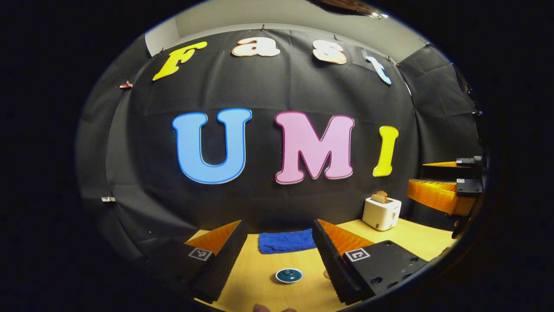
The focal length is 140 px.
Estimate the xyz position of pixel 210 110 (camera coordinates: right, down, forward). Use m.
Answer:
(-0.255, -0.205, 0.453)

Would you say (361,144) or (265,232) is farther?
(265,232)

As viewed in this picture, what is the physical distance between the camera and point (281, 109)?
19.49 inches

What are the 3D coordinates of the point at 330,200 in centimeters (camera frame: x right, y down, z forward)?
(24.5, 22.7, 57.2)

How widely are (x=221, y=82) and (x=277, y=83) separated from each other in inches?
9.40

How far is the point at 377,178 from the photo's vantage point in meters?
0.560

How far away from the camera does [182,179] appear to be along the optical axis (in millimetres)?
463

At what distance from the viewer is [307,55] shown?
50.0cm

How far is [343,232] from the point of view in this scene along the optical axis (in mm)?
101

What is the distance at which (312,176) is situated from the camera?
536 mm

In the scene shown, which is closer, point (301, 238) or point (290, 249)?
point (290, 249)

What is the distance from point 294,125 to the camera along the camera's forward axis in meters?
0.497

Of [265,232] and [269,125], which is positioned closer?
[269,125]

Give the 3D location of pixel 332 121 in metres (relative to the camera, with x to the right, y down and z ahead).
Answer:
(0.228, -0.170, 0.512)

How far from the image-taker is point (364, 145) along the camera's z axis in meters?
0.536

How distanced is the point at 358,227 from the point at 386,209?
20.9 cm

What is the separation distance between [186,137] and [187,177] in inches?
7.21

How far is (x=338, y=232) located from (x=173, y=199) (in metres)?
0.669

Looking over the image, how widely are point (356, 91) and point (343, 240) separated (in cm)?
69.7

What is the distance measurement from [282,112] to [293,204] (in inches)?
17.02

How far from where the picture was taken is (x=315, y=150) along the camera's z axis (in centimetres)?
52.0
